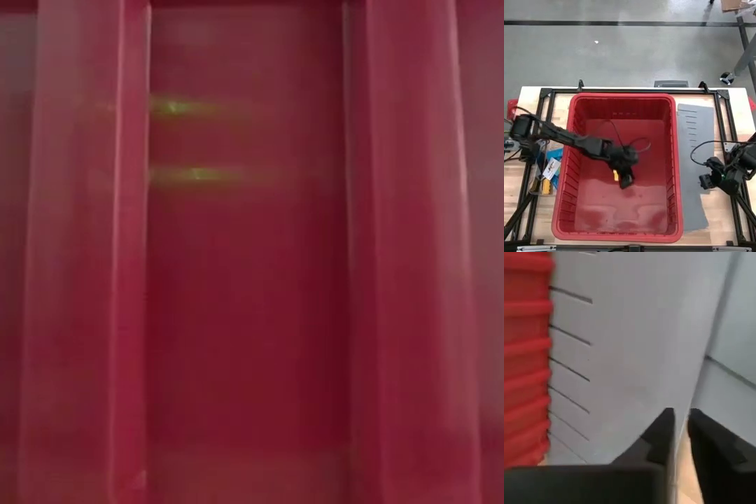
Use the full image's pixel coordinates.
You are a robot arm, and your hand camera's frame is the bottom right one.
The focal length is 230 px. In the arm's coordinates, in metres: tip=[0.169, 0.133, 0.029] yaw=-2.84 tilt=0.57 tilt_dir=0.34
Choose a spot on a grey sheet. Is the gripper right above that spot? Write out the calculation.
Grey sheet: at (643, 335)
Spot straight below the gripper: (713, 388)
Gap right in the picture ≈ -0.046 m
Gap up in the picture ≈ 0.029 m
Picture right, in the arm's axes = (cos(yaw), sin(yaw)) = (cos(-2.84), sin(-2.84)) = (-0.955, -0.297)
Picture up, in the arm's axes = (-sin(yaw), cos(yaw)) = (0.297, -0.955)
Move = gap right × picture right + gap up × picture up = -0.046 × (-0.955, -0.297) + 0.029 × (0.297, -0.955) = (0.053, -0.014) m
Goal = tip + move = (0.169, 0.133) + (0.053, -0.014) = (0.222, 0.119) m
Length of the move = √(0.053² + (-0.014)²) = 0.055 m
Lined up (within 0.02 m)? 0.055 ≥ 0.02, so no
